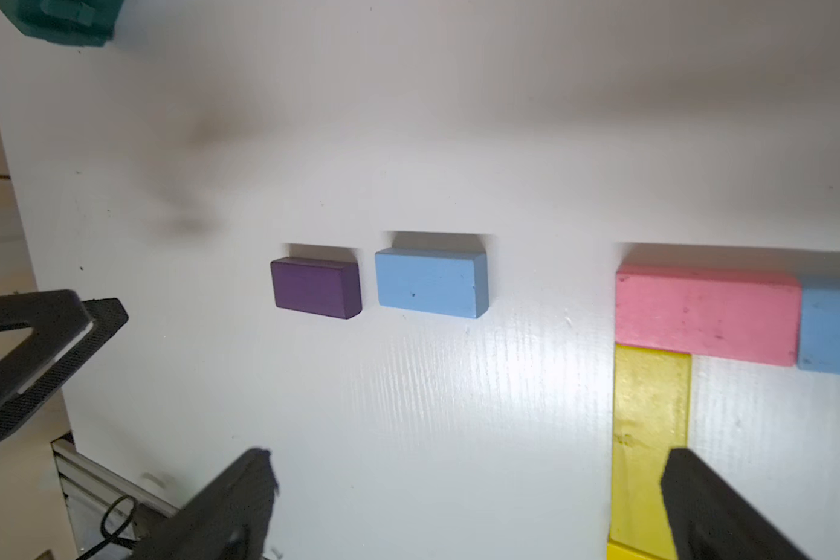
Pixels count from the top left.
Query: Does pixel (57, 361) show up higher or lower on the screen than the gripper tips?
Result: higher
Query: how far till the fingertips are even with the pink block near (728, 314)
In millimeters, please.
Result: 61 millimeters
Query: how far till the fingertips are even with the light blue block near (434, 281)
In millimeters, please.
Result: 113 millimeters
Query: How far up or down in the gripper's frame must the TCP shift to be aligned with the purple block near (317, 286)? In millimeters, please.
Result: 37 millimeters down
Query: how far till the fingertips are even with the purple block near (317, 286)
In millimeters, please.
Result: 141 millimeters
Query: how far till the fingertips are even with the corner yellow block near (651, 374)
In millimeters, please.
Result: 66 millimeters
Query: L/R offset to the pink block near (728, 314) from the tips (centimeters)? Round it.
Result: 10 centimeters right
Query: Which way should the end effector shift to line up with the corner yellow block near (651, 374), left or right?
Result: right
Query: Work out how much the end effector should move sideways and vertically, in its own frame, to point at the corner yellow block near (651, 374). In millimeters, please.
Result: 78 millimeters right / 30 millimeters down
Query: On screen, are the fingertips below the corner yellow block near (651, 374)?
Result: yes
